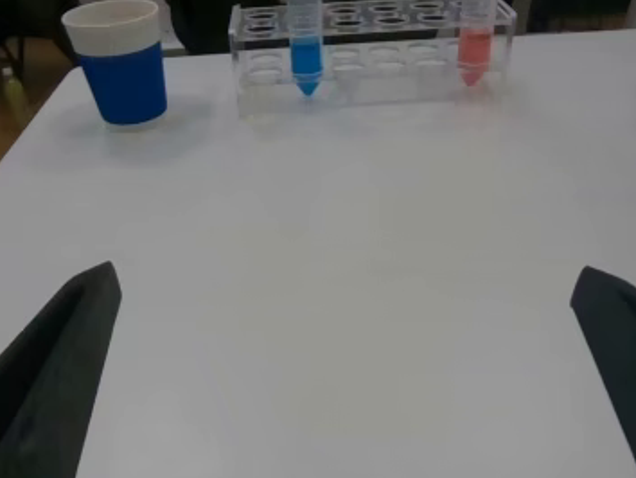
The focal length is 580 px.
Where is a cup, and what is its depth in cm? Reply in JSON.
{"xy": [114, 27], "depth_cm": 43.9}
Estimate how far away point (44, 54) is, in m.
2.88
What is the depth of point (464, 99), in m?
0.52
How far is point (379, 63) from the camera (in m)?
0.52
